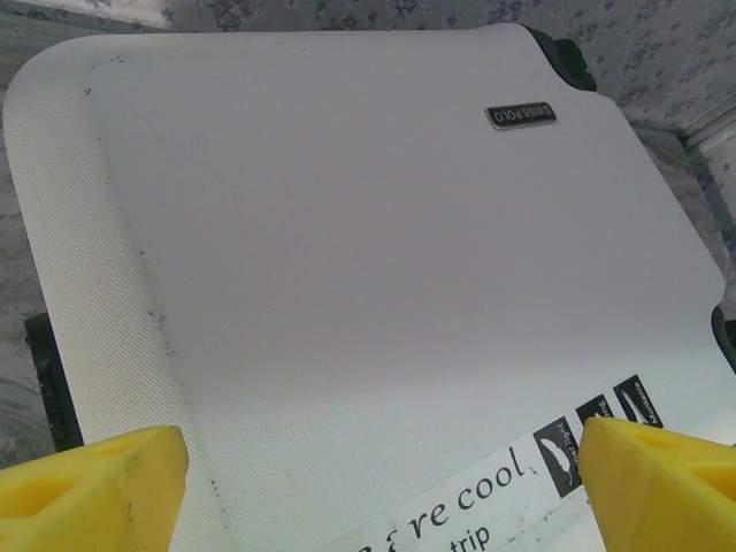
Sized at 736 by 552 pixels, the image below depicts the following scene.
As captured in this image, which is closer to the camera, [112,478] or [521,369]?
[112,478]

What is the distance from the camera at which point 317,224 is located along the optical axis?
7.36 inches

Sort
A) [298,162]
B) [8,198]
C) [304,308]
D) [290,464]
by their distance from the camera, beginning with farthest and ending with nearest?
[8,198] > [298,162] > [304,308] > [290,464]

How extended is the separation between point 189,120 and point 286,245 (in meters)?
0.067

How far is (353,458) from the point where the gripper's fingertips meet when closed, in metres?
0.072

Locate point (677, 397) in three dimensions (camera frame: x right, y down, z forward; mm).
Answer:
(155, 61, 227)

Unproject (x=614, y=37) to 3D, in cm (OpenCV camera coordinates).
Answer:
(30.1, -29.9, 55.7)

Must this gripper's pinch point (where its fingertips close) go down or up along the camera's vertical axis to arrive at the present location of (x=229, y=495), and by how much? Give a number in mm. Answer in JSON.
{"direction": "down", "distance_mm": 33}

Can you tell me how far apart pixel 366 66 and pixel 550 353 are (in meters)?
0.170

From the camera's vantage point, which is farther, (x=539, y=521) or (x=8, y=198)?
(x=8, y=198)

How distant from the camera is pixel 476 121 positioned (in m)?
0.247

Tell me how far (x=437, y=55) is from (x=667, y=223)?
6.93 inches

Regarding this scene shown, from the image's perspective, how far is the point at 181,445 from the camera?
0.092 metres

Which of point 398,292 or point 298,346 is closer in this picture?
point 298,346

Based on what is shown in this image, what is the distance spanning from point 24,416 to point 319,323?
0.258 metres

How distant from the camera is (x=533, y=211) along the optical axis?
0.776ft

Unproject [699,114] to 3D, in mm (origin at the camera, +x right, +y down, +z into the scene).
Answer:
(547, -272, 748)

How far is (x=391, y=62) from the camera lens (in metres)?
0.241

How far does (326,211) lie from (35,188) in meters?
0.105

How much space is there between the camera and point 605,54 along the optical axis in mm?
582

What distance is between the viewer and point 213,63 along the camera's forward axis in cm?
20.0

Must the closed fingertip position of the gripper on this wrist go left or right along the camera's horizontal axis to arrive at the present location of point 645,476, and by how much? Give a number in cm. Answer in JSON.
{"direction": "right", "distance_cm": 4.2}

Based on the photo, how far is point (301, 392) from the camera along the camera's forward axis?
0.159m

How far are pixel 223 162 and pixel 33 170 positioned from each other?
0.214 feet

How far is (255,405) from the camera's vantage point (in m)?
0.152

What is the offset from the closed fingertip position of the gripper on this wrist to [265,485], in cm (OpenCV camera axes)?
(-3.6, 3.2, 5.1)

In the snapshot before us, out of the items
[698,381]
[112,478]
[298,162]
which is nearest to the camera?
[112,478]
